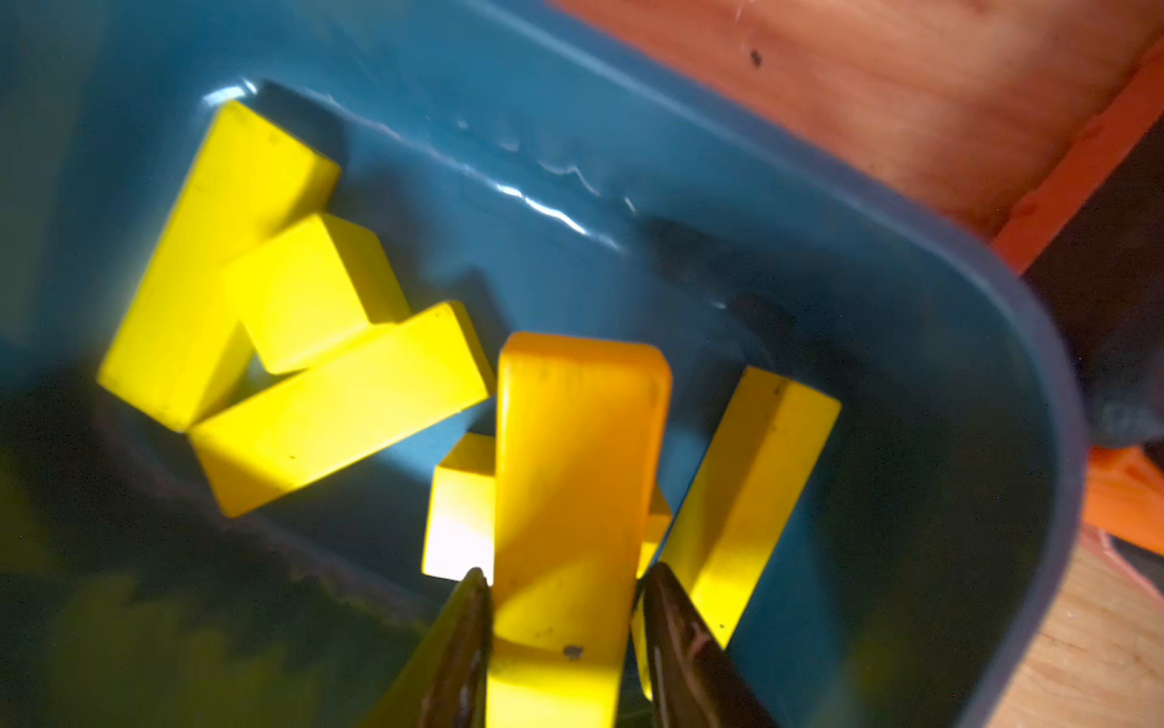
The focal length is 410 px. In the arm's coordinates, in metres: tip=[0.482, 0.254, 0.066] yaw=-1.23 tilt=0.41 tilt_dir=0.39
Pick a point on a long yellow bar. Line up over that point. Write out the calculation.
Long yellow bar: at (458, 532)
Where the gripper would land: (573, 589)
Error right in the picture ≈ -0.031 m
Error up in the picture ≈ 0.007 m
Picture right, in the arm's axes = (cos(yaw), sin(yaw)) = (cos(-1.23), sin(-1.23)) = (0.334, -0.942)
Picture up, in the arm's axes = (-sin(yaw), cos(yaw)) = (0.942, 0.334)
Move = error right × picture right + error up × picture up = -0.031 × (0.334, -0.942) + 0.007 × (0.942, 0.334) = (-0.004, 0.032) m
Goal = tip + move = (0.482, 0.254) + (-0.004, 0.032) = (0.478, 0.286) m
Length of the move = √((-0.004)² + 0.032²) = 0.032 m
Already lined up (within 0.02 m)? 0.032 ≥ 0.02, so no
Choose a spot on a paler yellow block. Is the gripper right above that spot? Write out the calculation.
Paler yellow block: at (260, 180)
Where the gripper would land: (573, 589)
Error right in the picture ≈ -0.091 m
Error up in the picture ≈ 0.095 m
Picture right, in the arm's axes = (cos(yaw), sin(yaw)) = (cos(-1.23), sin(-1.23)) = (0.334, -0.942)
Picture up, in the arm's axes = (-sin(yaw), cos(yaw)) = (0.942, 0.334)
Move = error right × picture right + error up × picture up = -0.091 × (0.334, -0.942) + 0.095 × (0.942, 0.334) = (0.059, 0.117) m
Goal = tip + move = (0.482, 0.254) + (0.059, 0.117) = (0.541, 0.371) m
Length of the move = √(0.059² + 0.117²) = 0.131 m
Lined up (within 0.02 m)? 0.131 ≥ 0.02, so no
